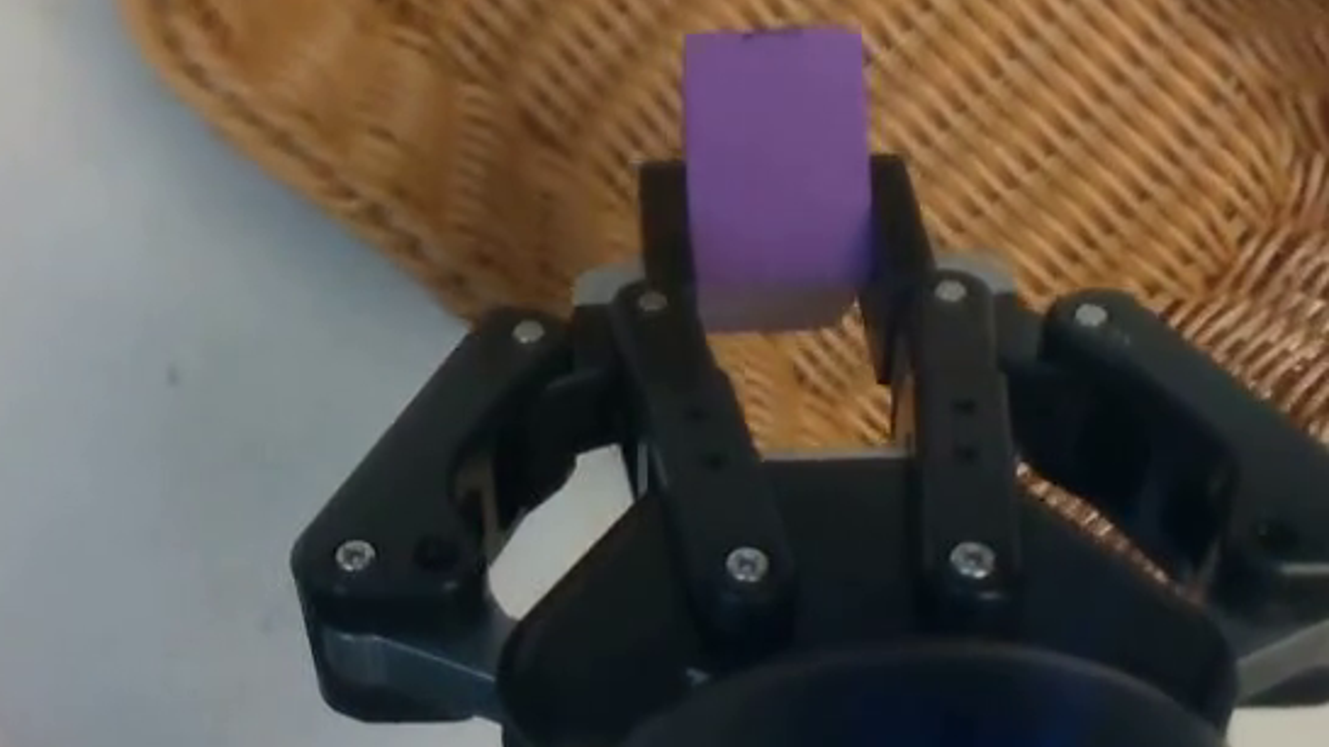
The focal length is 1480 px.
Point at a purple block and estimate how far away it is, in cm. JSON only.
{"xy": [770, 276], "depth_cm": 20.3}
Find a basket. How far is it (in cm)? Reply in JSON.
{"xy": [434, 27], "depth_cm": 33.9}
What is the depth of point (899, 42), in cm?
35.0
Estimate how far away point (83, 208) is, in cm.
36.3
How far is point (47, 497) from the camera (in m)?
0.407
